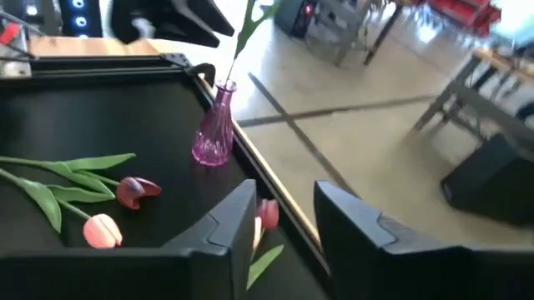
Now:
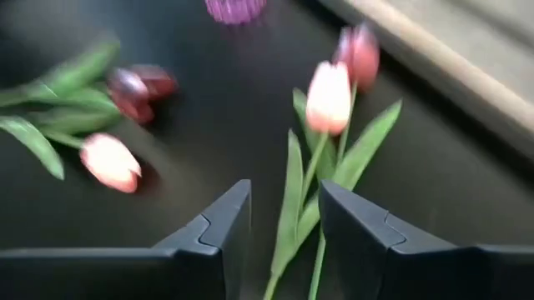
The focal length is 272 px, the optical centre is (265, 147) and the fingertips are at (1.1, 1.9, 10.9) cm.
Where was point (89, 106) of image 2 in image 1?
[95, 186]
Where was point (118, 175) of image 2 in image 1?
[105, 240]
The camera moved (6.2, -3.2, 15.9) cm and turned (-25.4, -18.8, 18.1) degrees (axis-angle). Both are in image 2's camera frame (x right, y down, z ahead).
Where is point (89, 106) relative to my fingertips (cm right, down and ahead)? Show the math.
In image 1: (95, 186)
Lens distortion: small
With the camera's turn undone = (95, 186) rotated by (25.4, 18.8, -18.1) degrees = (200, 99)
Parallax in x = 200 − 89 = 111 px
Pixels from centre = 200 − 265 = -65 px
Depth = (focal length × move right − pixels from centre × move ahead) / parallax = (272 × 6.2 − (-65) × 15.9) / 111 = (1686.4 − (-1033.5)) / 111 = 2719.9 / 111 = 24.5 cm
Right of the camera = (x − centre x) × depth / focal length = (89 − 265) × 24.5 / 272 = -15.9 cm
Down from the camera = (y − centre y) × depth / focal length = (106 − 147) × 24.5 / 272 = -3.7 cm
From the fingertips = (right, down, depth) − fingertips = (-15.9, -3.7, 24.5) − (1.1, 1.9, 10.9) = (-17.0, -5.6, 13.6) cm
Would the fingertips close on that exact spot? no
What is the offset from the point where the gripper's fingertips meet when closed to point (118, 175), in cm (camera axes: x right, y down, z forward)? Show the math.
In image 1: (105, 240)
Lens distortion: small
With the camera's turn undone = (105, 240) rotated by (25.4, 18.8, -18.1) degrees = (227, 138)
Parallax in x = 227 − 118 = 109 px
Pixels from centre = 227 − 265 = -38 px
Depth = (focal length × move right − pixels from centre × move ahead) / parallax = (272 × 6.2 − (-38) × 15.9) / 109 = (1686.4 − (-604.2)) / 109 = 2290.6 / 109 = 21.0 cm
Right of the camera ≈ -11.5 cm
Down from the camera ≈ 2.2 cm
From the fingertips = (right, down, depth) − fingertips = (-11.5, 2.2, 21.0) − (1.1, 1.9, 10.9) = (-12.6, 0.3, 10.1) cm
Would the fingertips close on that exact spot? no
